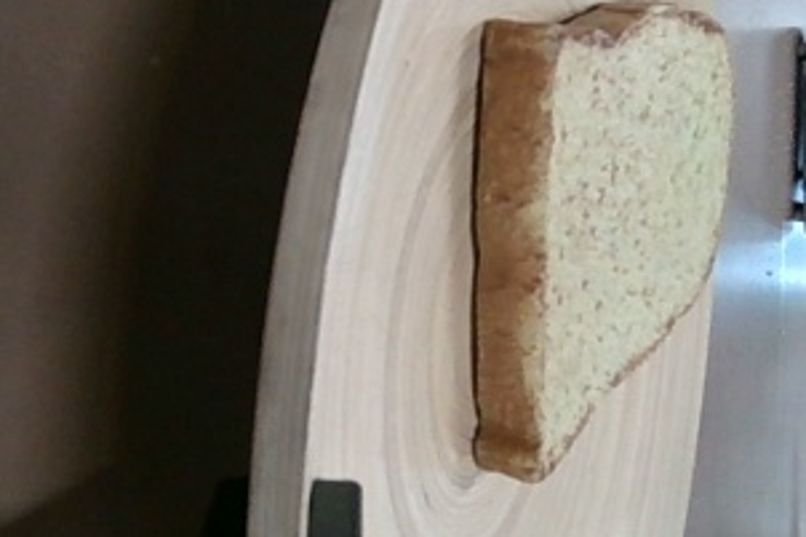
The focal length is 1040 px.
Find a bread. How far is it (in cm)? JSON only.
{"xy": [604, 108], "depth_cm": 26.6}
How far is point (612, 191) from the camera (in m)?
0.281
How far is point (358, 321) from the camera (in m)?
0.205
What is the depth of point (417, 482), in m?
0.236
